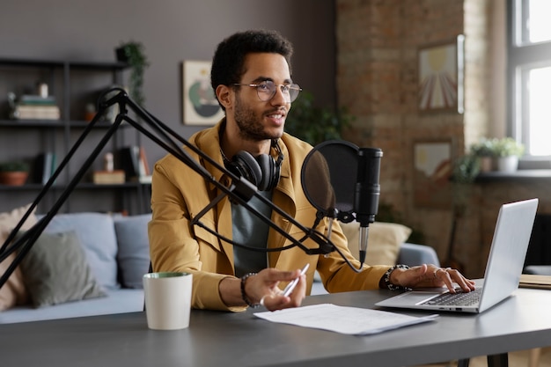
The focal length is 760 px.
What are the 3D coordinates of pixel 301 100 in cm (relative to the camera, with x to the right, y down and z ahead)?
(21, -66, 605)

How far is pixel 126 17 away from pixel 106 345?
4.93 meters

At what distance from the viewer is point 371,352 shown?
116cm

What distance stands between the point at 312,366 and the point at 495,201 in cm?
455

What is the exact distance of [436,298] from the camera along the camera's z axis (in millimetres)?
1604

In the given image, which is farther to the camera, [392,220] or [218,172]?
[392,220]

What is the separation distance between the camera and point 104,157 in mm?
5789

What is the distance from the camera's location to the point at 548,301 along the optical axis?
163 cm

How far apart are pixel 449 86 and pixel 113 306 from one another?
3.07 m

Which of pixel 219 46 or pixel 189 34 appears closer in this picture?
pixel 219 46

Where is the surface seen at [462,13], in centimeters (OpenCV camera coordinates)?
(134, -122, 548)

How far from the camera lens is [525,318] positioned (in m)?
1.45

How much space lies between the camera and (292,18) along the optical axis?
21.2 feet

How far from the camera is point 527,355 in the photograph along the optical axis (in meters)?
4.12

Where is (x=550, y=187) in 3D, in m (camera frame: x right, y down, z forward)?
(1.79, 0.03, 4.96)

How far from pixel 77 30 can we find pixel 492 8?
307cm

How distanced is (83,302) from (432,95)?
3.17m

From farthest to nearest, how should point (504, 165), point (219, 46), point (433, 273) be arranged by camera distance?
1. point (504, 165)
2. point (219, 46)
3. point (433, 273)

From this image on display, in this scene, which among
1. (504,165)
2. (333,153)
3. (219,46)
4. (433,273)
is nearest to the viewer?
(333,153)

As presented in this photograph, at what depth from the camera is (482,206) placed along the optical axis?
18.2ft

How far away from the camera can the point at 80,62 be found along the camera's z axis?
17.9 ft

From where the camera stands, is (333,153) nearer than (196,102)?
Yes

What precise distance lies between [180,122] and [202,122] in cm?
17
